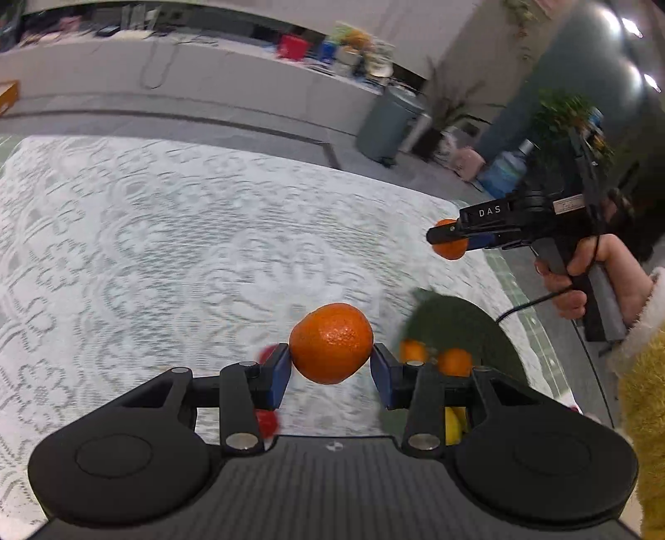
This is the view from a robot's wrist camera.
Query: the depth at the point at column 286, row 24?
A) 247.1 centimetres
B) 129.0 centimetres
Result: B)
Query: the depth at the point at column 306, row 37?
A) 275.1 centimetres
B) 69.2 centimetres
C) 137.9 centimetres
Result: C)
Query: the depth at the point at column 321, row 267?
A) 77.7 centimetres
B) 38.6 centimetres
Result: B)
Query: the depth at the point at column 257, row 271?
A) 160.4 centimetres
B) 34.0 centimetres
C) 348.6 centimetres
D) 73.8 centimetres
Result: B)
